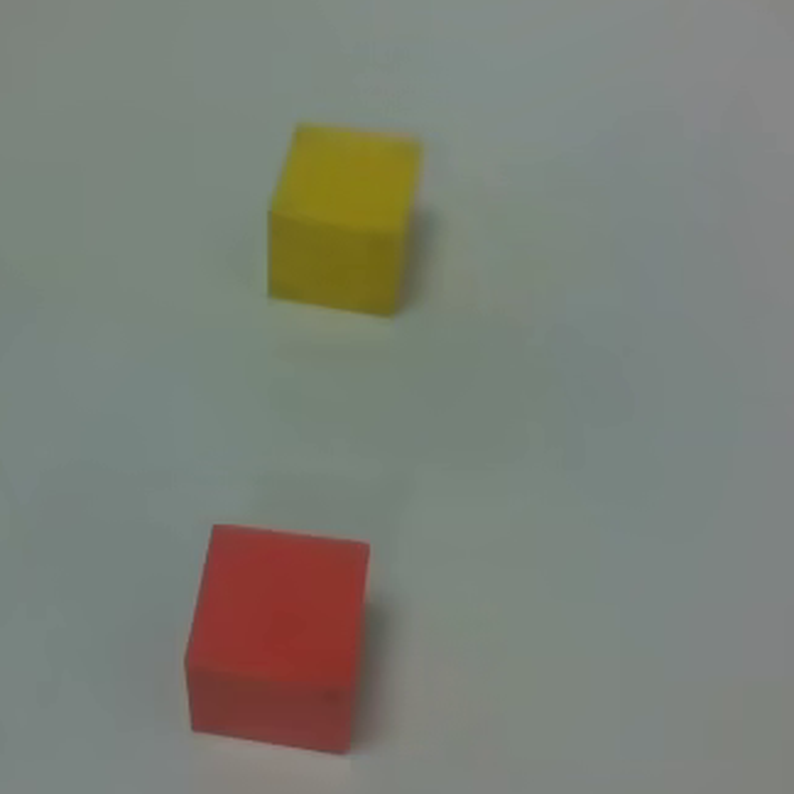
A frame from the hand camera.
Operator: What's the camera's distance to the yellow cube located at <349, 180>? Answer in centimeters. Leave out the unit.
Robot: 44.8
Operator: I'd like to know the width of the yellow cube located at <349, 180>. Answer in centimeters. Leave out the unit.
Robot: 4.1
Operator: Grasp planning: width of the red cube located at <273, 657>? Answer in centimeters. Leave out the unit.
Robot: 4.1
